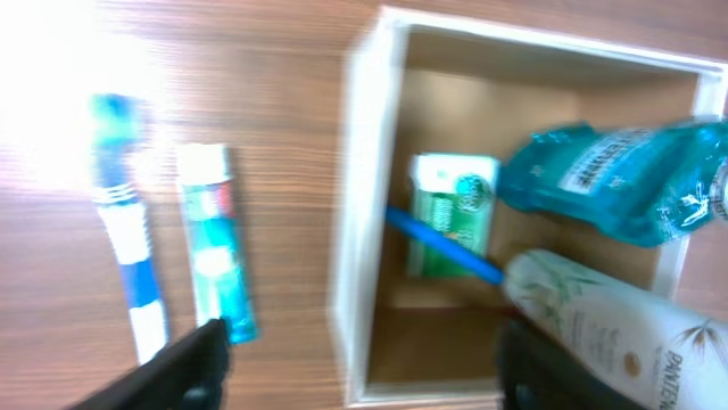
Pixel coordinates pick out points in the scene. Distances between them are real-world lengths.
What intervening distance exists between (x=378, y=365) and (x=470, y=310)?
117 millimetres

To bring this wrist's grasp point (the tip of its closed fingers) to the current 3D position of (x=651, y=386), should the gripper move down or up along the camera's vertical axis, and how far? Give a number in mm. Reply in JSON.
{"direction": "down", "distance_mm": 50}

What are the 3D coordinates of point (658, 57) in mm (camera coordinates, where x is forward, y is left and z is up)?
(185, -149, 75)

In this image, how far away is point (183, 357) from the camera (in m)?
0.074

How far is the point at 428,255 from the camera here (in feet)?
0.850

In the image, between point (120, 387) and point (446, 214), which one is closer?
point (120, 387)

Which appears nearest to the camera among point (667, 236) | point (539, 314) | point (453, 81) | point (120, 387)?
point (120, 387)

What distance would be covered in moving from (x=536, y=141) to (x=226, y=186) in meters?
0.217

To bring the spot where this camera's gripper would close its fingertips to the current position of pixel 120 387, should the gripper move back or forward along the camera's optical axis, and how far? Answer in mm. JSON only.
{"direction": "back", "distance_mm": 35}

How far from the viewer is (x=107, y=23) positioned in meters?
0.222

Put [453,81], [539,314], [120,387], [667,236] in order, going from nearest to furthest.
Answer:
[120,387] < [667,236] < [539,314] < [453,81]

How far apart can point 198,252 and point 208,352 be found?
174mm

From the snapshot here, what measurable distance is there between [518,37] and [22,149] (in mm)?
290

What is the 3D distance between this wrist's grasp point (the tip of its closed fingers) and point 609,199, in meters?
0.155

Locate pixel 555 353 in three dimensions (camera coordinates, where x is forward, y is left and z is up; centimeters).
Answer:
(7.3, -3.8, -2.9)

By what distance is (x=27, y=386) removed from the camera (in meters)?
0.251

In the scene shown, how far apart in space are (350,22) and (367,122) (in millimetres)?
106

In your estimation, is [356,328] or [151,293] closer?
[356,328]

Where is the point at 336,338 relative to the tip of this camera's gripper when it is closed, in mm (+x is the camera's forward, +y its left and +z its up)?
(193, 22, -70)

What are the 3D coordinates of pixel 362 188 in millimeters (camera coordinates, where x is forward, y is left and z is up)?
(187, 2, 9)

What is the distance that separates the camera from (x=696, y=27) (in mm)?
298

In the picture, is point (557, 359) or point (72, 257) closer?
point (557, 359)

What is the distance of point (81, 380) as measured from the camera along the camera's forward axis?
258mm

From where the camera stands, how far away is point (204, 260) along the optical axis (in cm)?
24.2

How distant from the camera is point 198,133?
0.243 metres

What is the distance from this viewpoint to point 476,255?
0.258m

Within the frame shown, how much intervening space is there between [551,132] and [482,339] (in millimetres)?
156
